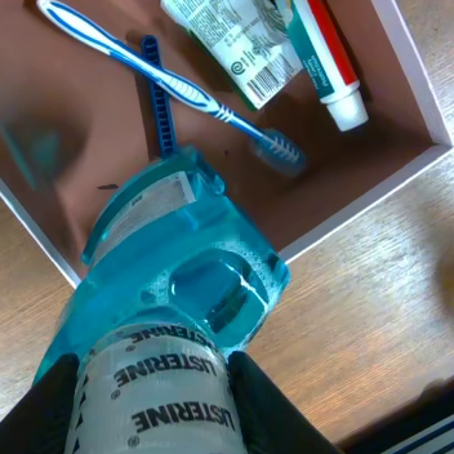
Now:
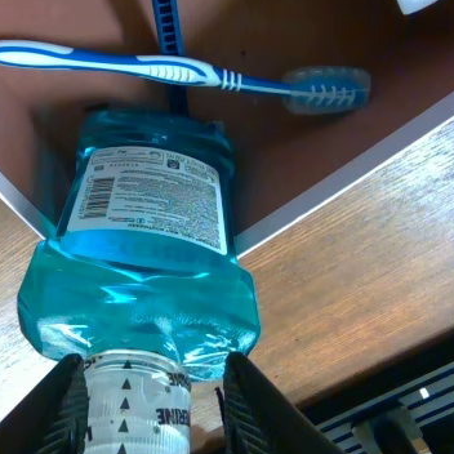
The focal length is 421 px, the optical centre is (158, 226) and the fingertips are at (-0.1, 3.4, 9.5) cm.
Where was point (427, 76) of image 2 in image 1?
[361, 174]
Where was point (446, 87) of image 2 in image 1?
[377, 179]
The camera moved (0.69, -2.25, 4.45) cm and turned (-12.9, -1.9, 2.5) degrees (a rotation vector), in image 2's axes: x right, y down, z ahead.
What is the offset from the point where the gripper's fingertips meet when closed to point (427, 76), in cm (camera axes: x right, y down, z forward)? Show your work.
Match in image 1: (361, 174)
Lens distortion: small
Without the rotation = (361, 174) rotated by (12.9, 1.9, -2.5) degrees = (386, 61)
Parallax in x = 386 - 427 = -41 px
Pixels from centre = 386 - 158 = 228 px
Depth = (focal length * move right - pixels from centre * move ahead) / parallax = (421 * 0.69 - 228 * 4.45) / (-41) = (290.49 - 1014.6) / (-41) = -724.11 / (-41) = 17.7 cm
Right of the camera ≈ 11.5 cm
Down from the camera ≈ -6.4 cm
Offset = (right, down, depth) - fingertips = (11.5, -6.4, 17.7) - (-0.1, 3.4, 9.5) = (11.6, -9.8, 8.2) cm
Between the fingers? no
